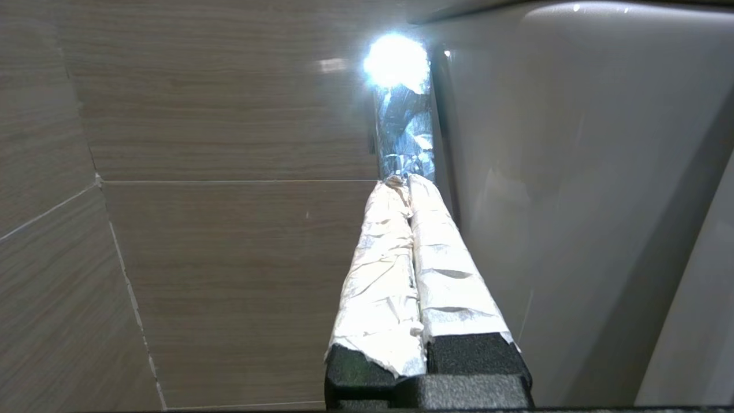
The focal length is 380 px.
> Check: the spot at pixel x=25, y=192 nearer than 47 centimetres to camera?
yep
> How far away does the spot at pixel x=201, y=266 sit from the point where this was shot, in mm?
That's 399 millimetres.
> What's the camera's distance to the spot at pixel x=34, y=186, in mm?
I'd estimate 279 millimetres.
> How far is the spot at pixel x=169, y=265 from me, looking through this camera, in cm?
39.5 centimetres or so.
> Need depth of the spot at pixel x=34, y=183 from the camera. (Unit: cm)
I'd say 27.9 centimetres.
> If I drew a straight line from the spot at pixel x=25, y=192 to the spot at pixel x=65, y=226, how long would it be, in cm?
The distance is about 4.7 centimetres.
